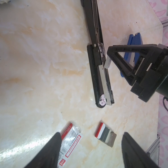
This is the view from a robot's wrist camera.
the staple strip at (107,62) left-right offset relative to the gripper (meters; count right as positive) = +0.04
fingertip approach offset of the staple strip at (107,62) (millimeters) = 145
